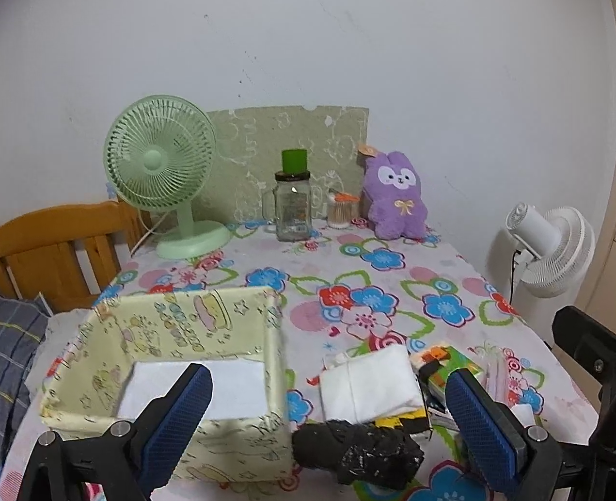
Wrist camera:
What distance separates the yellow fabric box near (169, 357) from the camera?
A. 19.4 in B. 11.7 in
B
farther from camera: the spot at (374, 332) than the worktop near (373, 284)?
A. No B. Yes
A
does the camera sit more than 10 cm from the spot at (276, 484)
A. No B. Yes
B
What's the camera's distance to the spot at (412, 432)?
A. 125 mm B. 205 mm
B
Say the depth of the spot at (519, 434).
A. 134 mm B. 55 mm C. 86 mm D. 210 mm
B
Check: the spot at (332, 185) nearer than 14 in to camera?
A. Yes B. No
B
